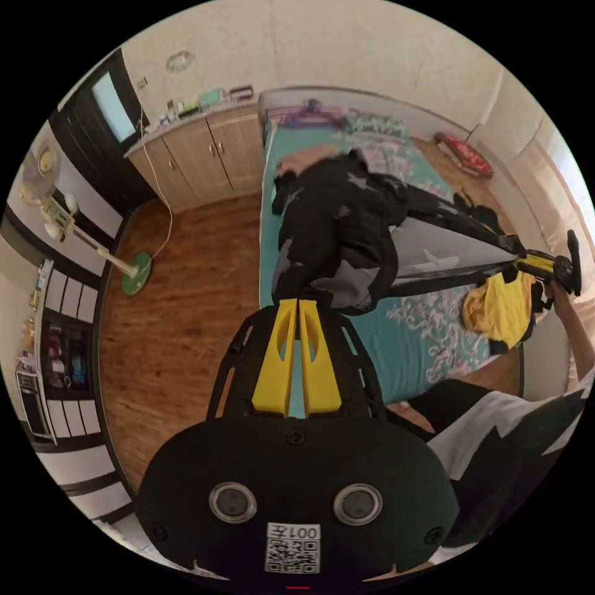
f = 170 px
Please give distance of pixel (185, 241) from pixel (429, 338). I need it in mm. 1834mm.
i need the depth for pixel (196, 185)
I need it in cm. 122.3cm.
